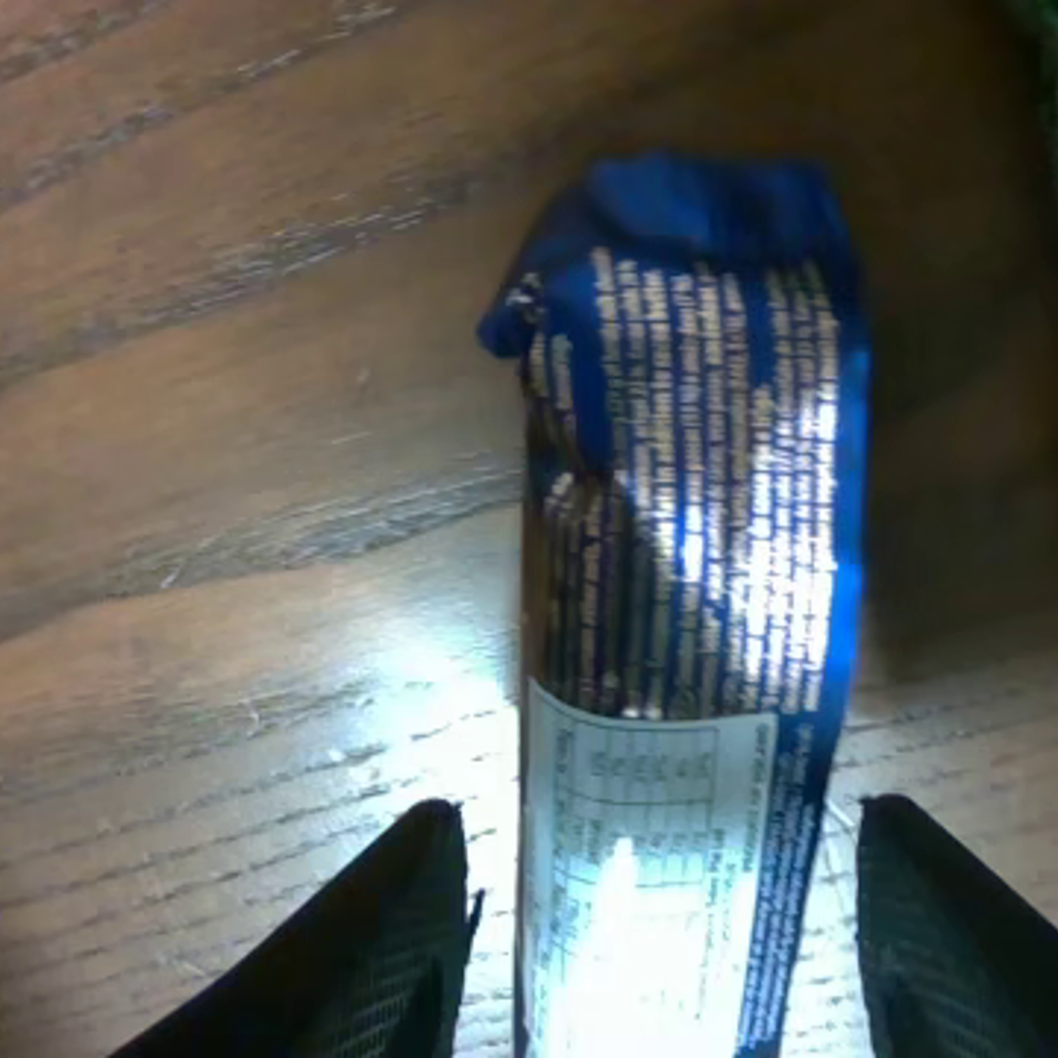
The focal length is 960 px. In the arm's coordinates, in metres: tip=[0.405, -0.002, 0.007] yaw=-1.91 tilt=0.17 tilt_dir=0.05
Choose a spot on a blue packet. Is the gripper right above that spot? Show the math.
Blue packet: pixel (677, 312)
Going straight down, the gripper lands at: (650, 874)
Error right in the picture ~ 0.002 m
Error up in the picture ~ 0.055 m
Picture right, in the arm's axes = (cos(yaw), sin(yaw)) = (cos(-1.91), sin(-1.91)) = (-0.333, -0.943)
Picture up, in the arm's axes = (-sin(yaw), cos(yaw)) = (0.943, -0.333)
Move = error right * picture right + error up * picture up = 0.002 * (-0.333, -0.943) + 0.055 * (0.943, -0.333) = (0.051, -0.020) m
New position = tip + move = (0.405, -0.002) + (0.051, -0.020) = (0.456, -0.022) m
Distance to move = sqrt(0.051**2 + (-0.020)**2) = 0.055 m
Lined up (within 0.02 m)? 0.055 >= 0.02, so no
